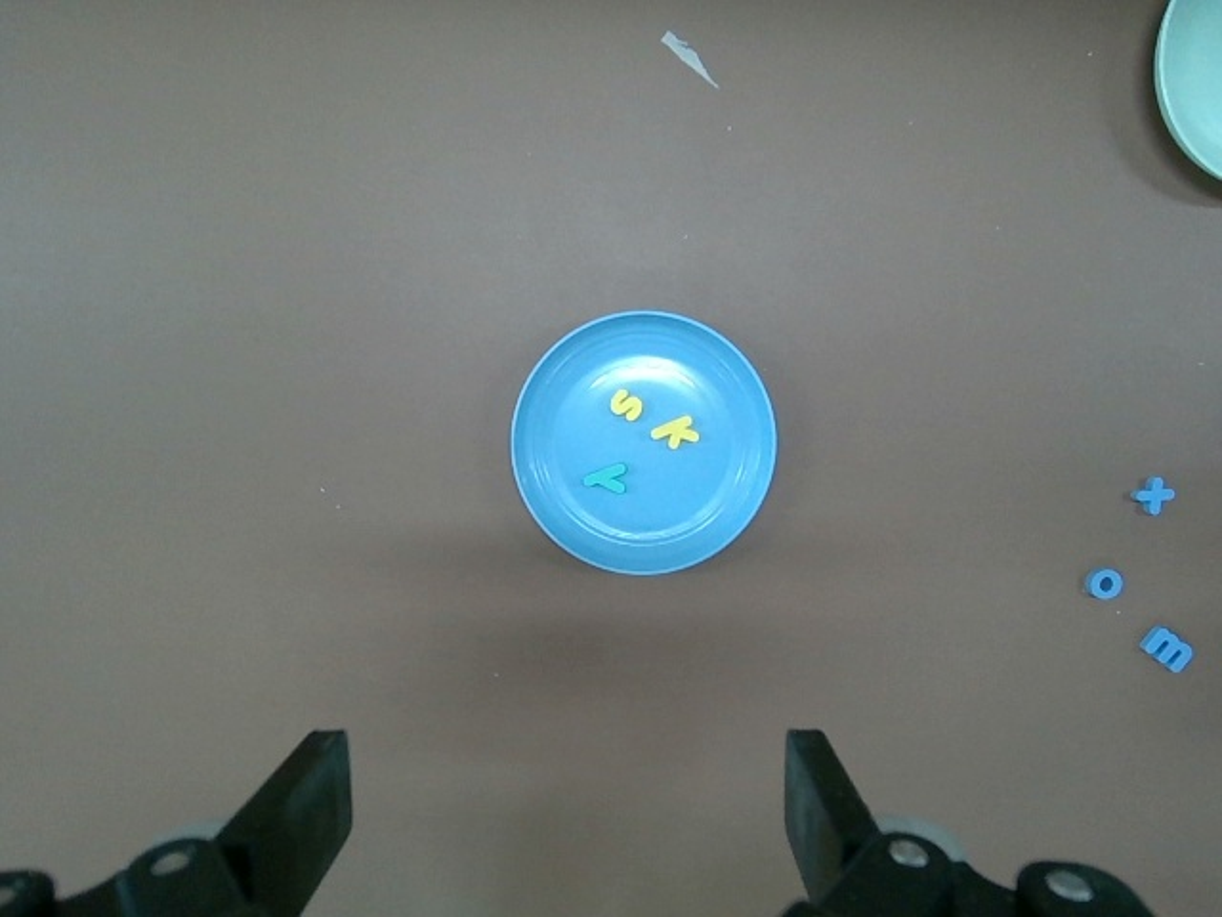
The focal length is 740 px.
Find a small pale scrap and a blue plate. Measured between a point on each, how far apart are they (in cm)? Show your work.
Small pale scrap: pixel (673, 39), depth ≈ 54.1 cm
Blue plate: pixel (642, 440), depth ≈ 56.9 cm
Difference across the image ≈ 29.5 cm
Depth difference = 56.9 - 54.1 = 2.8 cm
Straight-line distance = √(difference across the image² + depth difference²) = √(29.5² + 2.8²) = 29.6 cm
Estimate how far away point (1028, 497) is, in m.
0.58
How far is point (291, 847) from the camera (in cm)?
12.3
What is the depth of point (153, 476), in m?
0.58
